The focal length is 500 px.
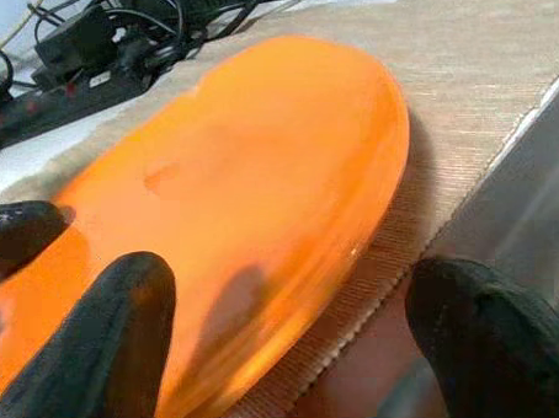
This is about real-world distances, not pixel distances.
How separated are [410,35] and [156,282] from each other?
0.24 metres

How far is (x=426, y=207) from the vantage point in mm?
155

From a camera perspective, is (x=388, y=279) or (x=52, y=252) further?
(x=52, y=252)

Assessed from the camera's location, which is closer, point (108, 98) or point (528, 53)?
point (528, 53)

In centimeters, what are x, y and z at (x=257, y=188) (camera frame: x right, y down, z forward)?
(-0.8, -0.7, 18.2)

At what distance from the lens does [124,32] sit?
495 mm

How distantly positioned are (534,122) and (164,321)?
14.3 cm

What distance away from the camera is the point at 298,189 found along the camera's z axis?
0.554ft

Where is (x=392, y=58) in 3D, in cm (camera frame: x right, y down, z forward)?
(5.8, -7.8, 26.2)

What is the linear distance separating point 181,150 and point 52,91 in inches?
11.51

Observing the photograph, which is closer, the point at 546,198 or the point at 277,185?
the point at 546,198

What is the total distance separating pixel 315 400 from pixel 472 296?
0.05 metres

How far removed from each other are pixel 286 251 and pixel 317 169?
39mm

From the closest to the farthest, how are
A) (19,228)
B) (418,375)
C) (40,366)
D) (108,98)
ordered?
(40,366)
(418,375)
(19,228)
(108,98)

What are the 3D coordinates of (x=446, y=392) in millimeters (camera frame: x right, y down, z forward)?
(32, 35, 93)

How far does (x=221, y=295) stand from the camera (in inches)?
5.74

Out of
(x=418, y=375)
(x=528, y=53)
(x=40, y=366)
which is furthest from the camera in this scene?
(x=528, y=53)

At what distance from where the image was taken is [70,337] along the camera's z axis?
6.6 cm

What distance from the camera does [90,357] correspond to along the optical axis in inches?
2.46

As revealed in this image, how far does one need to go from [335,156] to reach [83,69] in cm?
36.1

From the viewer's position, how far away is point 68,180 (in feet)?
1.07

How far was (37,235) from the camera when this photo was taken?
0.24 meters

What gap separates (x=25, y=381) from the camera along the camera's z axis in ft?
0.20
